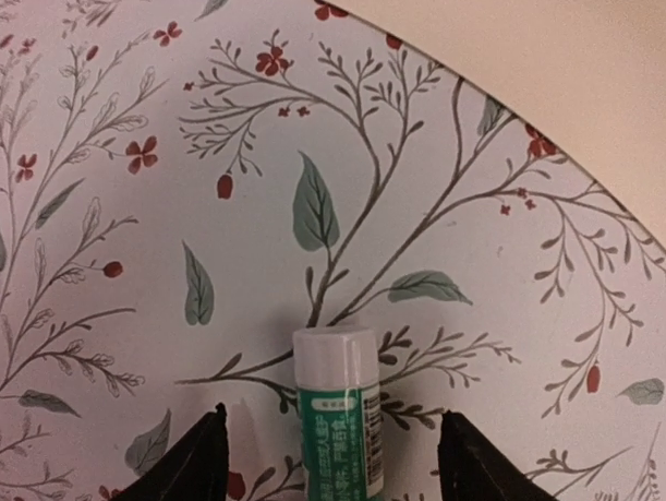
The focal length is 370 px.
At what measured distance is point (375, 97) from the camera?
12.1 cm

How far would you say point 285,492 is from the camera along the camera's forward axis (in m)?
0.10

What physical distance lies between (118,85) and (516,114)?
0.510ft

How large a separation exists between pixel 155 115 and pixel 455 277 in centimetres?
12.0

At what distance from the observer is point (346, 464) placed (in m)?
0.09

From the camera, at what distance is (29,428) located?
0.349ft

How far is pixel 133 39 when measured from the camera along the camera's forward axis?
4.93 inches

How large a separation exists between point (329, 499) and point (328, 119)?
0.385ft

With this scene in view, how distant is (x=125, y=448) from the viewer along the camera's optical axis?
0.11 meters

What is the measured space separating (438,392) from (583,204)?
0.283ft

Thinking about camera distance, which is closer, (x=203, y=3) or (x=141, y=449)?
(x=141, y=449)

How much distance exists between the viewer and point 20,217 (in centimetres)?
11.6

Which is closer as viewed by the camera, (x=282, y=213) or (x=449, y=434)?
(x=449, y=434)

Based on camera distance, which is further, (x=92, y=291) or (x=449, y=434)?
(x=92, y=291)

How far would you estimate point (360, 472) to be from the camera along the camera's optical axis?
0.09 m

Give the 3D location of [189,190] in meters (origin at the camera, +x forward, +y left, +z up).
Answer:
(0.117, 0.048, 0.020)

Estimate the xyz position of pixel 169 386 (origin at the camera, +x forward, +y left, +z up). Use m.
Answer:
(0.110, 0.054, -0.045)
